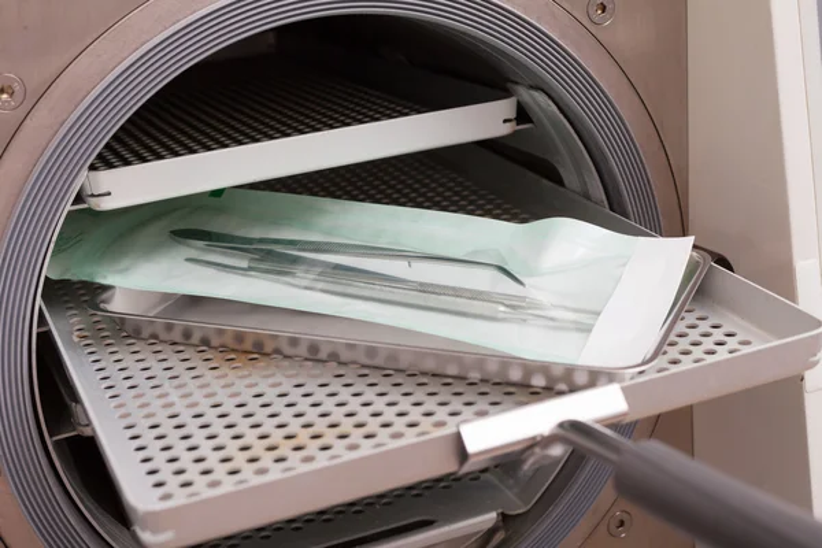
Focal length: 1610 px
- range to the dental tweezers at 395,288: 58 cm.
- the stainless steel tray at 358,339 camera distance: 54 cm.
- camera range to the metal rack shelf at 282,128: 64 cm.
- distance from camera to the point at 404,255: 60 cm.
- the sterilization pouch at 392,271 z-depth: 59 cm.
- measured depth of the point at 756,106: 59 cm.
